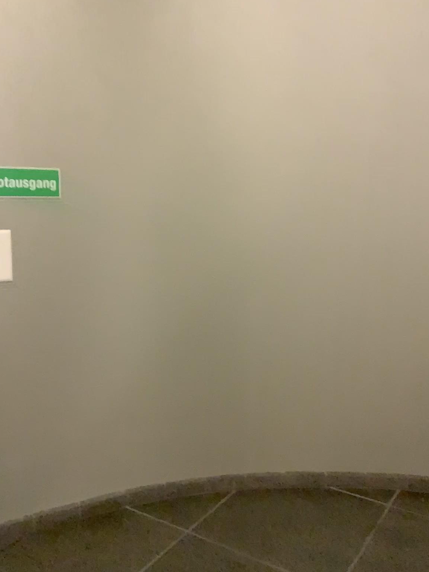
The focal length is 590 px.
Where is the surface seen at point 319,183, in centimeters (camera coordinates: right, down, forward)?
(50, -48, 280)

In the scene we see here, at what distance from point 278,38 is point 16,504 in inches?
92.0

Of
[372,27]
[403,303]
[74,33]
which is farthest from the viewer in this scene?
[403,303]

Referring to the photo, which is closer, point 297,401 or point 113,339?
point 113,339

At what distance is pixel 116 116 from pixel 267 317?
1.16 metres

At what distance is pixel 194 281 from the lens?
276 cm

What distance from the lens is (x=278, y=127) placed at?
2.72 metres

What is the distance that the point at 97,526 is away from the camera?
260cm

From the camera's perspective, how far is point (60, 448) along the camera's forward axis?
8.62 ft

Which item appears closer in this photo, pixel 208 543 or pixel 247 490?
pixel 208 543

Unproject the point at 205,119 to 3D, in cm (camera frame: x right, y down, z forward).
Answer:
(-4, -75, 264)

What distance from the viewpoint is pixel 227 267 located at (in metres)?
2.79

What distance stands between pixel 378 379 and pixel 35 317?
167 cm

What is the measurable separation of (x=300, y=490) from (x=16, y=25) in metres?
2.42

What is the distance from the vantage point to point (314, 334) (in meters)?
2.92

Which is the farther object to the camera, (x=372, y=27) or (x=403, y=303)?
(x=403, y=303)

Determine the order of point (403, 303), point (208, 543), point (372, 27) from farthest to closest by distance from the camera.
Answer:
point (403, 303) → point (372, 27) → point (208, 543)

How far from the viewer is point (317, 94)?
8.90ft

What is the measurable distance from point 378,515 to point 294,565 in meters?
0.56

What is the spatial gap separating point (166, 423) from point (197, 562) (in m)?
0.66

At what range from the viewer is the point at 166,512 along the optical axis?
274 cm

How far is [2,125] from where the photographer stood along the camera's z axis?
2258 millimetres

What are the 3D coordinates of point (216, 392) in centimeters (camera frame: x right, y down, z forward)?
(1, 52, 289)
